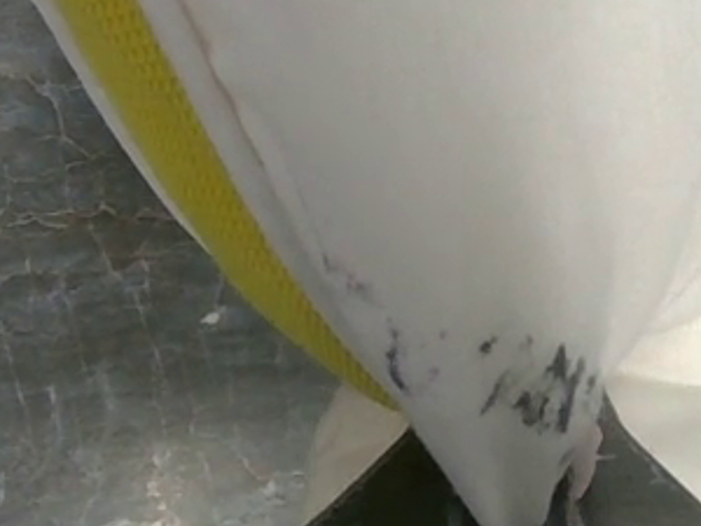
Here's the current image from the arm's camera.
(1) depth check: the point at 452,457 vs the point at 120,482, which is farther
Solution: It's the point at 120,482.
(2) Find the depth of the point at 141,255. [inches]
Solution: Somewhere near 11.2 in.
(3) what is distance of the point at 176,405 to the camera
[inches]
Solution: Somewhere near 11.8 in.
